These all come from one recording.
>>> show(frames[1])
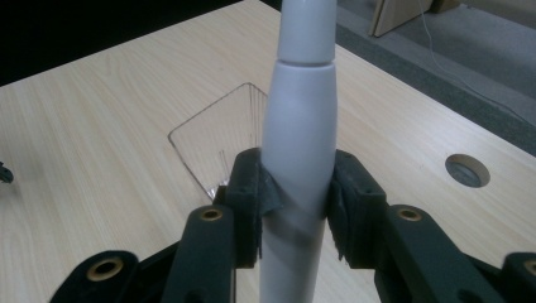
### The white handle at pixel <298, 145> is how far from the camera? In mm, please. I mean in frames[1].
81

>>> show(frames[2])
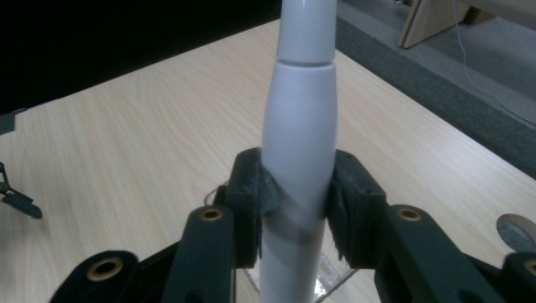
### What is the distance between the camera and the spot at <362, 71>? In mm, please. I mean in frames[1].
449

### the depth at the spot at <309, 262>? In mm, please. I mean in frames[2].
100

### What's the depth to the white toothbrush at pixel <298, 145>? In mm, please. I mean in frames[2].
82

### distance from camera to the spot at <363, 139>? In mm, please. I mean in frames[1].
362

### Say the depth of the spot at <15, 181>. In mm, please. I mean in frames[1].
330

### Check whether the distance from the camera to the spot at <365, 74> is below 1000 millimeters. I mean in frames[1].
Yep.

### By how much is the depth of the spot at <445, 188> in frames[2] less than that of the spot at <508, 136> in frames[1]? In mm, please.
832

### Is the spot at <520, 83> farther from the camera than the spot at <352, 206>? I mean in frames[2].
Yep.

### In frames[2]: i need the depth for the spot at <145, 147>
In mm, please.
387

